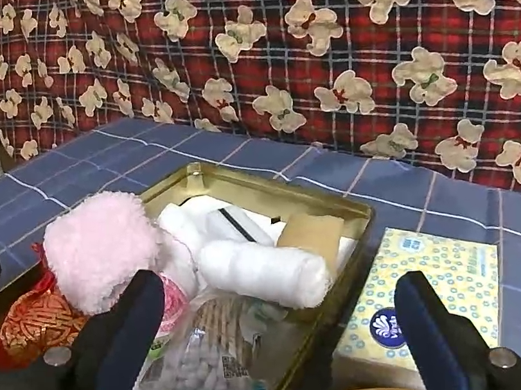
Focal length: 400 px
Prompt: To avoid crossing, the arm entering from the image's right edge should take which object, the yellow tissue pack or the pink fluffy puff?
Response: The yellow tissue pack.

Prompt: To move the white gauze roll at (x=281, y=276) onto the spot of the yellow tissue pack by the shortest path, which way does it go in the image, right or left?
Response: Right.

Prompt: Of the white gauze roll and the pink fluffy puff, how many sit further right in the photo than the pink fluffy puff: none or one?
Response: One.

